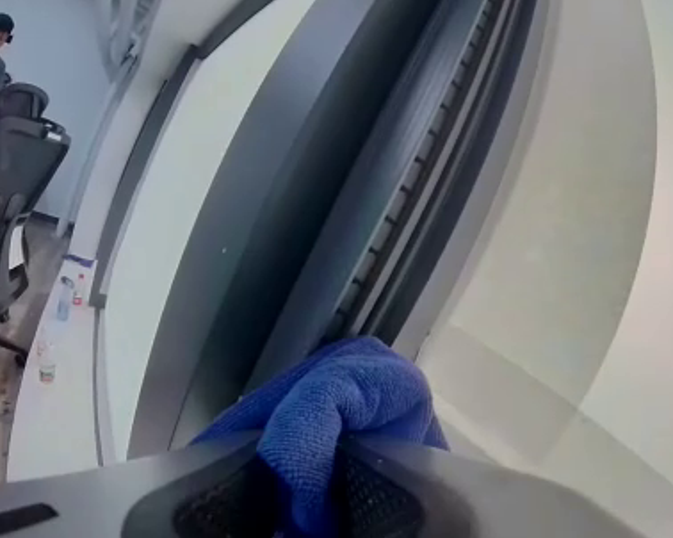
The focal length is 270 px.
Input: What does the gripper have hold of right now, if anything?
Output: The gripper is holding a crumpled blue cloth.
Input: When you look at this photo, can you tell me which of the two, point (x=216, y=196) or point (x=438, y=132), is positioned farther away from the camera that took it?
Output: point (x=216, y=196)
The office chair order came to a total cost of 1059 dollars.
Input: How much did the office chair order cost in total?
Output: 1059 dollars
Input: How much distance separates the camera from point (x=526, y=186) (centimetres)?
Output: 14.9 cm
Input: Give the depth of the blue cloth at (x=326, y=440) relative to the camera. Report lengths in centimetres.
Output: 7.7 cm
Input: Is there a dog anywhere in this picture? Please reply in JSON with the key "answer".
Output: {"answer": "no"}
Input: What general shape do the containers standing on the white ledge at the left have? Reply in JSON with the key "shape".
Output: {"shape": "bottle-shaped"}
